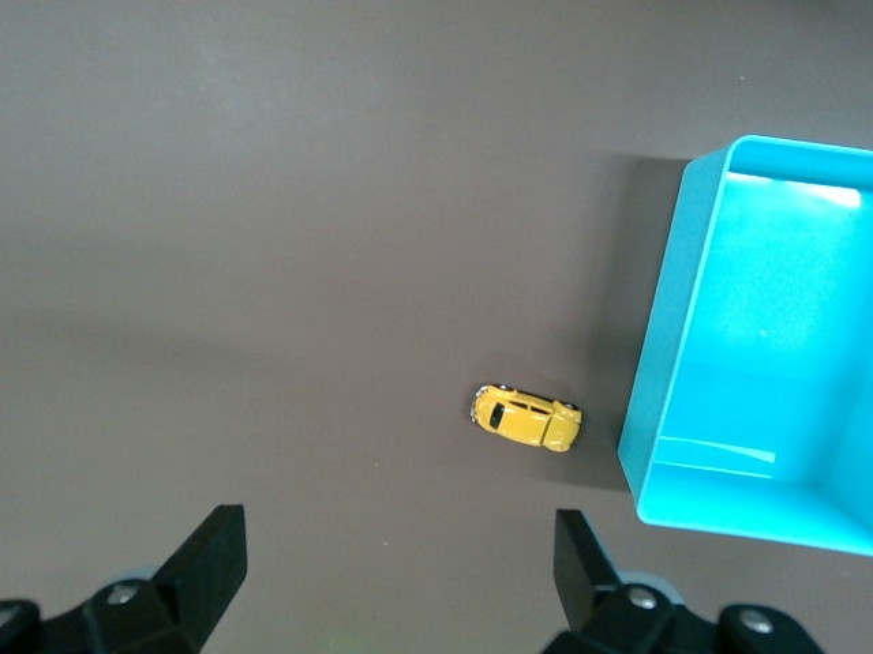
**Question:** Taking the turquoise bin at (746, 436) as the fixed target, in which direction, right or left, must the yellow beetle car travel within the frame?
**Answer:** right

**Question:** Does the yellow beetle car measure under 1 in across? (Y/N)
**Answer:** N

